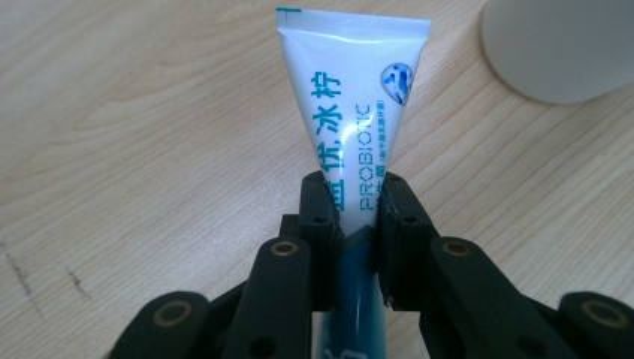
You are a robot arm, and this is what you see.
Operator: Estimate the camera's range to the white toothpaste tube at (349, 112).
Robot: around 8.6 cm
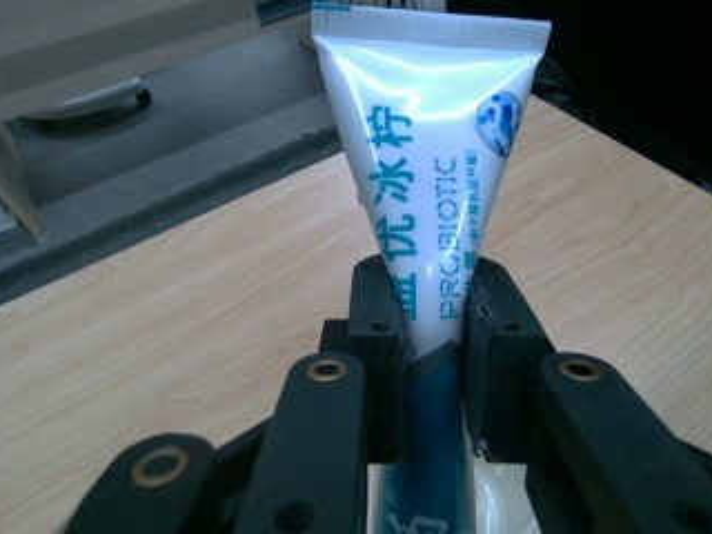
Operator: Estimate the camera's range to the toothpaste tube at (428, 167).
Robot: around 8.5 cm
